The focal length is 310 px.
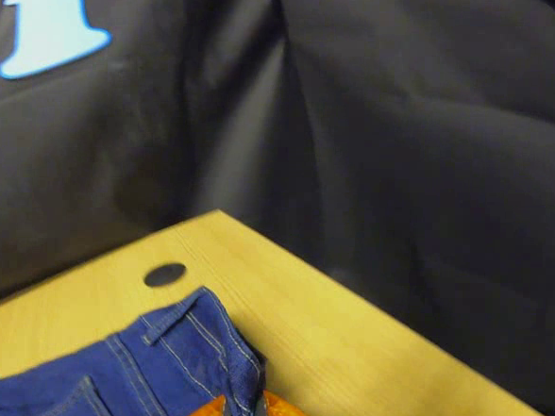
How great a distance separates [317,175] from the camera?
0.68m

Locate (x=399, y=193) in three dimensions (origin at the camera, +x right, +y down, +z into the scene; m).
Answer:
(0.239, -0.040, 0.560)

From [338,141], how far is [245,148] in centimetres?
18.8

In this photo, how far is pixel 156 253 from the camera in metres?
0.41

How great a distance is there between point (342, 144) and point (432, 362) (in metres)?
0.51

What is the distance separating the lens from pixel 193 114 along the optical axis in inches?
19.58

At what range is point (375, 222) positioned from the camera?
619 millimetres

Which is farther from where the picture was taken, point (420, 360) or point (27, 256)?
point (27, 256)

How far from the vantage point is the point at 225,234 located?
1.444 feet

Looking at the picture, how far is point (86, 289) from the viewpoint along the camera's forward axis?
0.33 metres

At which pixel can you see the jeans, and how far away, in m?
[83,411], 0.129 m

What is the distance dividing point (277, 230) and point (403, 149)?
0.34 metres

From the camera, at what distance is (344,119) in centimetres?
57.3

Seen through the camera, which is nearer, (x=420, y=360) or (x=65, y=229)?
(x=420, y=360)

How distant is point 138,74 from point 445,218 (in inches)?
23.25

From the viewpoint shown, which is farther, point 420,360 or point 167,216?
point 167,216

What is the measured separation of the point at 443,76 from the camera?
0.43 metres

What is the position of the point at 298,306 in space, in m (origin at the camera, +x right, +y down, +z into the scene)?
(0.021, 0.101, 0.262)
